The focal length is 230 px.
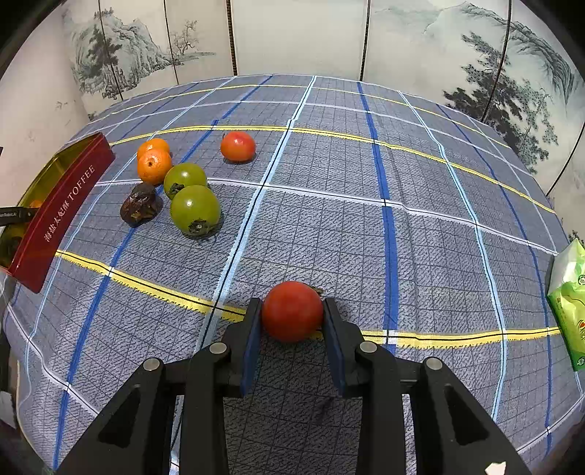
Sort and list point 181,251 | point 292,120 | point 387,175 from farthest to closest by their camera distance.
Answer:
1. point 292,120
2. point 387,175
3. point 181,251

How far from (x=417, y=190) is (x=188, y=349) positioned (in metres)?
0.23

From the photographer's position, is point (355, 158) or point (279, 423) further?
point (355, 158)

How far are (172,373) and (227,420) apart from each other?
0.176 ft

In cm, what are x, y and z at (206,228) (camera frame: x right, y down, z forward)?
(-5.7, -1.3, 14.4)

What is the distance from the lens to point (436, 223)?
0.16 m

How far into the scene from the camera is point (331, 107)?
29.5 cm

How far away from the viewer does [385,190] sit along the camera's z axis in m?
0.18

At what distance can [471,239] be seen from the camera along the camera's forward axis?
0.507 feet

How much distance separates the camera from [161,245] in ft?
0.50

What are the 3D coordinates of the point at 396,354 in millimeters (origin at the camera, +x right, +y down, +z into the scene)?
(61, 61, 109)

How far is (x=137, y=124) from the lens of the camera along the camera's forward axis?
0.31 meters

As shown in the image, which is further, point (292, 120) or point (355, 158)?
point (292, 120)

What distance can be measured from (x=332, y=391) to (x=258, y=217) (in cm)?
12.8

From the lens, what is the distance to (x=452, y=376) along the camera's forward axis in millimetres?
54

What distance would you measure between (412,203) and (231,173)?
0.17 meters

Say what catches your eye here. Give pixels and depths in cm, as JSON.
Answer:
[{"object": "tomato", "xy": [291, 311], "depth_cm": 10.2}]

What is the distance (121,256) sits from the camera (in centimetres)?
14.7
